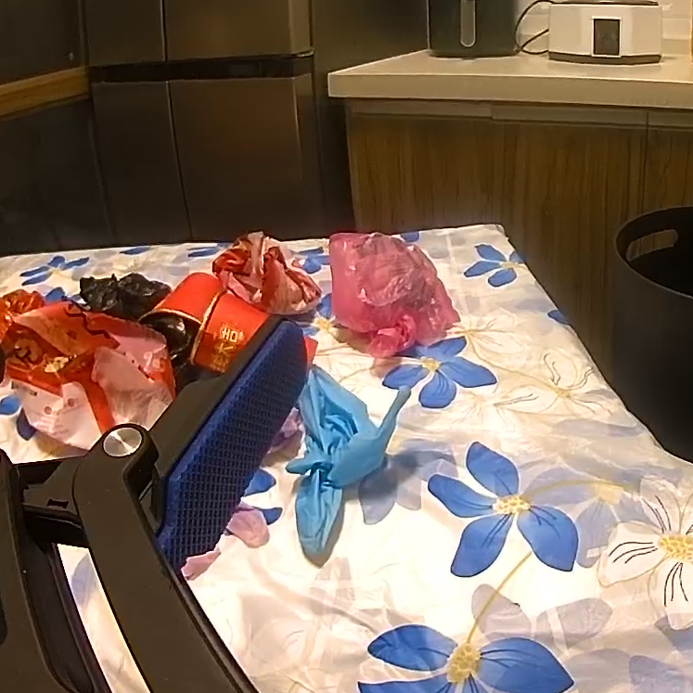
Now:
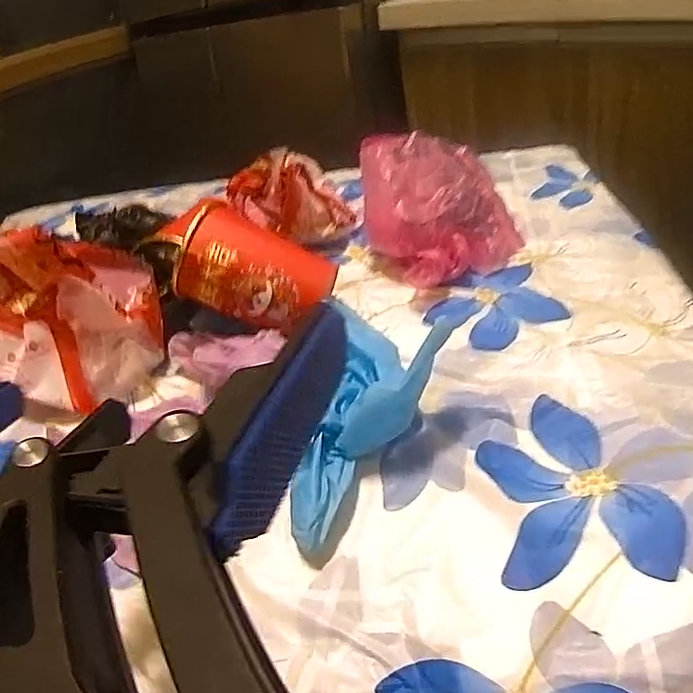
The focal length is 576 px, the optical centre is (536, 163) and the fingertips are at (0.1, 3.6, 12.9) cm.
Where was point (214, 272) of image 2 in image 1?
[226, 347]
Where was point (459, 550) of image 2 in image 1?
[419, 551]
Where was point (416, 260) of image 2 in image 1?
[375, 335]
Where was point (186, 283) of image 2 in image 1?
[203, 356]
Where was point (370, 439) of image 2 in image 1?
[352, 474]
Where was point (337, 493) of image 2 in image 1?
[332, 512]
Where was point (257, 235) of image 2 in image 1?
[243, 308]
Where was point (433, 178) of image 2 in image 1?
[388, 269]
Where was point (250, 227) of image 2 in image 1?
[236, 302]
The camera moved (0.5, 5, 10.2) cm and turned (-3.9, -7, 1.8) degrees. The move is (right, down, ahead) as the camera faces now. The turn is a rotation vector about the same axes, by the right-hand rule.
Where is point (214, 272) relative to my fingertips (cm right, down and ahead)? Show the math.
Match in image 1: (226, 347)
Lens distortion: too large to triangulate
Estimated depth ≈ 26.7 cm
Right of the camera ≈ -17.1 cm
Down from the camera ≈ 5.8 cm
From the fingertips = (right, down, depth) − fingertips = (-17.1, 5.8, 26.7) − (0.1, 3.6, 12.9) = (-17.2, 2.2, 13.8) cm
Would the fingertips close on that exact spot? no
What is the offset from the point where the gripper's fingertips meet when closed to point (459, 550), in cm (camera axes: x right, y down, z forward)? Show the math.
Match in image 1: (419, 551)
Lens distortion: too large to triangulate
Estimated depth ≈ 19.7 cm
Right of the camera ≈ -3.2 cm
Down from the camera ≈ 16.0 cm
From the fingertips = (right, down, depth) − fingertips = (-3.2, 16.0, 19.7) − (0.1, 3.6, 12.9) = (-3.3, 12.4, 6.8) cm
Would the fingertips close on that exact spot? no
